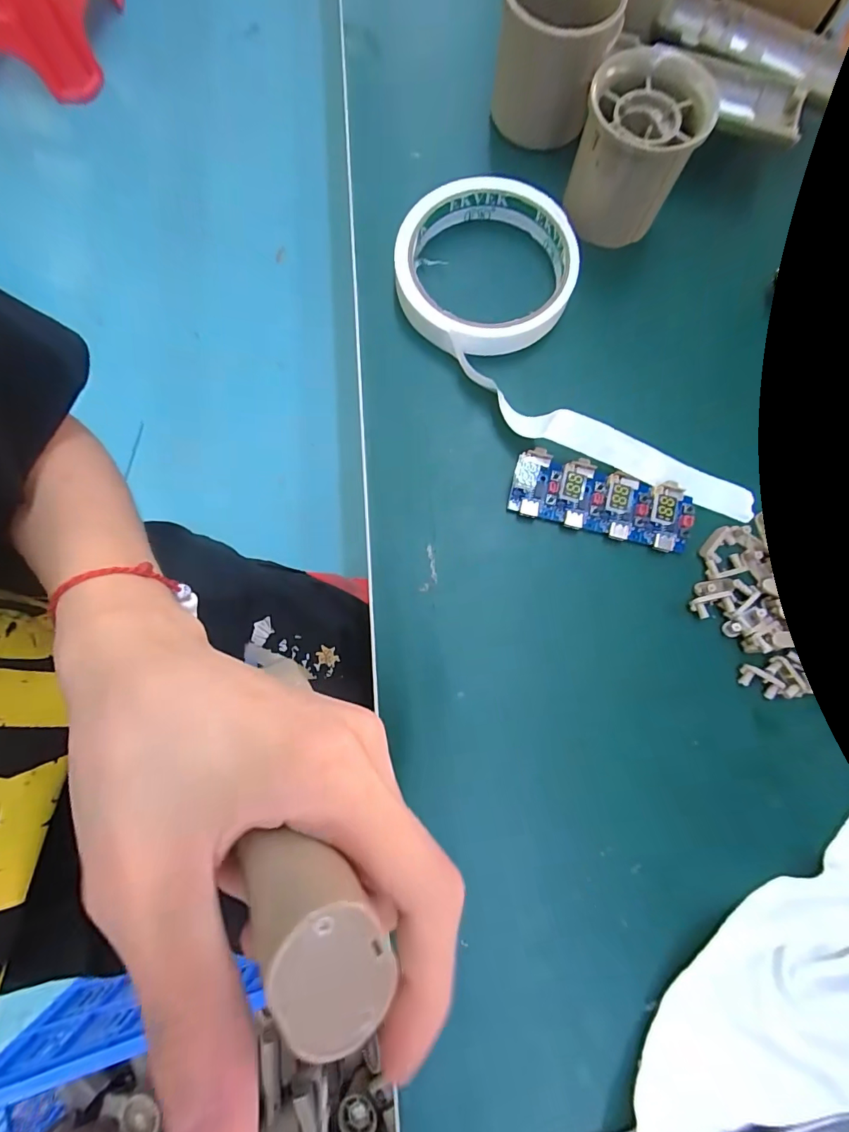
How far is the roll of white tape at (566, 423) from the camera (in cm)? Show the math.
Opposite edges: (491, 176), (716, 514)
Real span ≈ 19.9 cm
Span in pixels = √((716 - 491)² + (514 - 176)²) = 406 px
Focal length ≈ 460 px
Distance from the camera = focal length · real span / span in pixels = 460 · 19.9 / 406 = 22.5 cm
